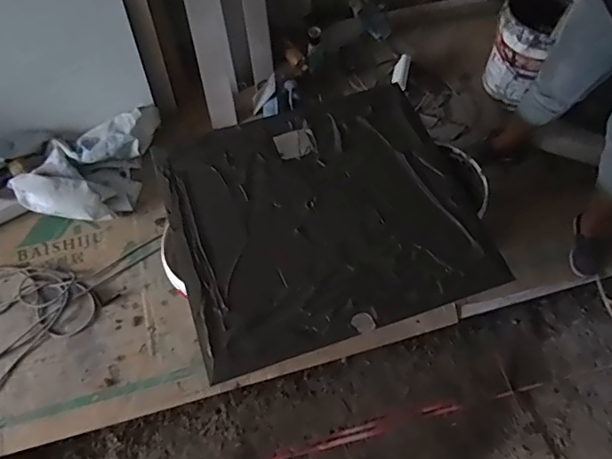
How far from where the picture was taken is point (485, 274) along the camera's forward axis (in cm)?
134.8

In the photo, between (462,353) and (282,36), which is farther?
(282,36)

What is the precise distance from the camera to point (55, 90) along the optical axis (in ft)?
7.20

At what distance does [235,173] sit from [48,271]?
83.5cm

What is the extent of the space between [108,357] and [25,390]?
10.63 inches

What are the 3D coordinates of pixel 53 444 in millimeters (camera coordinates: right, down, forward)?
(-785, 668, 1557)

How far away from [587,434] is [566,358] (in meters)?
0.24

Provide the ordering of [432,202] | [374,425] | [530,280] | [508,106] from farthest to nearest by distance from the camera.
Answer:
[508,106] → [530,280] → [374,425] → [432,202]

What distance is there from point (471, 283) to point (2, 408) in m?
1.49

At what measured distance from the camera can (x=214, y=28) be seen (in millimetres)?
1956

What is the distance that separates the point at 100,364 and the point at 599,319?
1710 millimetres

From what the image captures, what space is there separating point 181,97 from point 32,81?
2.103ft

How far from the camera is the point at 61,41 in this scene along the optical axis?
2141 millimetres

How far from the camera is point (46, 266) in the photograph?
5.954 ft

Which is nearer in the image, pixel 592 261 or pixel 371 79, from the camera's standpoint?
pixel 592 261

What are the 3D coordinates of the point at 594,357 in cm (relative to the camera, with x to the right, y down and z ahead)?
(98.7, 43.6, 171.1)

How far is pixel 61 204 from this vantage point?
6.023ft

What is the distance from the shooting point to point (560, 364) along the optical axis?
1696mm

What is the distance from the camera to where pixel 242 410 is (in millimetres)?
1611

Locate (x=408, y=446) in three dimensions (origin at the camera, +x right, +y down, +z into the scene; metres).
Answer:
(0.327, 0.689, 1.592)

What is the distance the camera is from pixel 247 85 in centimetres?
221.8

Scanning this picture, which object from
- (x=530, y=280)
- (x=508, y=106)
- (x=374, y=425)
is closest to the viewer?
(x=374, y=425)
